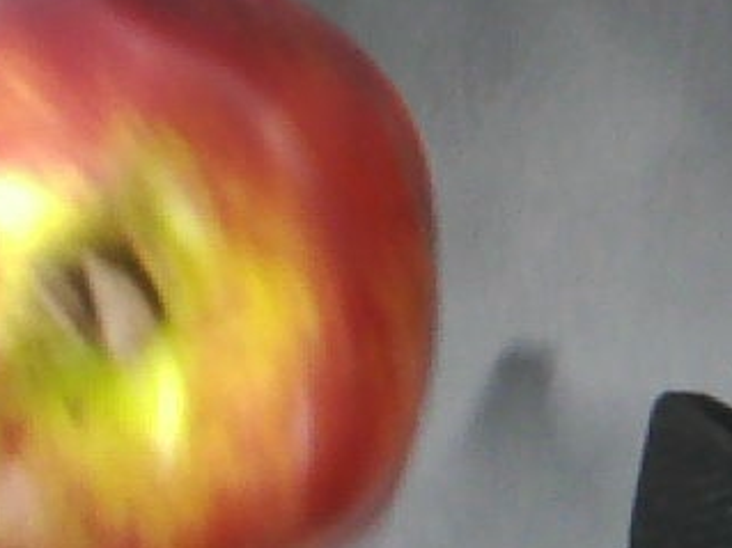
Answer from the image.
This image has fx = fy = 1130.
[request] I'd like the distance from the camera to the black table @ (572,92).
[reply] approximately 16.8 cm
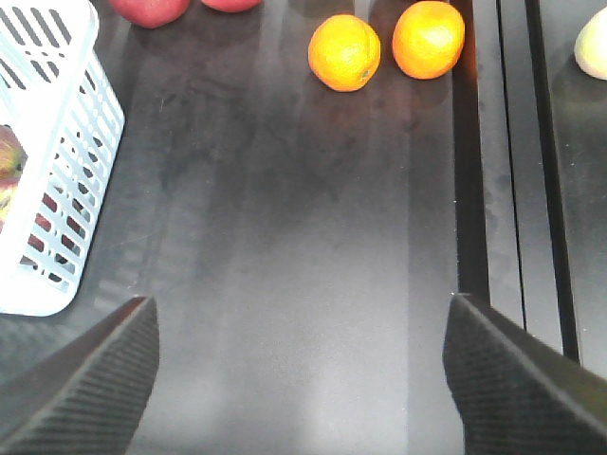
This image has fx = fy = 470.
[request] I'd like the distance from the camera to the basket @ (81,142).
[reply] approximately 39.8 cm
